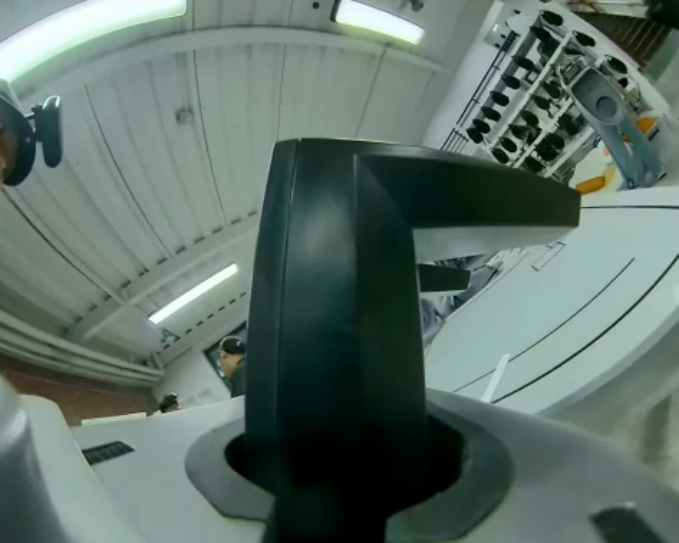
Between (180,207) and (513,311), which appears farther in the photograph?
(180,207)

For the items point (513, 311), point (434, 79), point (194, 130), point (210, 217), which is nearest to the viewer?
point (513, 311)

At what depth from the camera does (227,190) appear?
204.2cm

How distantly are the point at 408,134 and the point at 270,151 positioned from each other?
2.773 m

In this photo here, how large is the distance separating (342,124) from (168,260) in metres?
2.542

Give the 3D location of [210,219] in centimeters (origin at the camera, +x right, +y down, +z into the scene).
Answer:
(-139.6, -56.7, 214.7)

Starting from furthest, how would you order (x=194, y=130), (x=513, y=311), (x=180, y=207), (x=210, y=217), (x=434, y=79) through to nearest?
(x=434, y=79), (x=210, y=217), (x=180, y=207), (x=194, y=130), (x=513, y=311)

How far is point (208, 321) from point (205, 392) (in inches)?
48.60

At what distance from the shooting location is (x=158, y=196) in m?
1.518

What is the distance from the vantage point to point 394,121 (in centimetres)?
294.3

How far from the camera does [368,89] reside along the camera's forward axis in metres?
2.147

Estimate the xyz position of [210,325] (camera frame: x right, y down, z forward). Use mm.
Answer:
(-2313, 946, 3536)

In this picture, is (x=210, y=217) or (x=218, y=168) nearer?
(x=218, y=168)

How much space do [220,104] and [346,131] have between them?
1655mm

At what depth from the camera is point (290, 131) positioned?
6.604 feet

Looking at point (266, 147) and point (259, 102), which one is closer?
point (259, 102)

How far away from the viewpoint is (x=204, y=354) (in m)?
3.426

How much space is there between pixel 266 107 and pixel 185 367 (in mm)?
3964

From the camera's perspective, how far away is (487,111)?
6.699 ft

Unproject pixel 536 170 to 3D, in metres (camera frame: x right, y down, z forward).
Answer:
(2.415, -1.283, 1.963)

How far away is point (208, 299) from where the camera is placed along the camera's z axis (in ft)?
10.397

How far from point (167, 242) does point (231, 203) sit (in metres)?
0.787

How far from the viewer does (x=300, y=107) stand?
1844mm
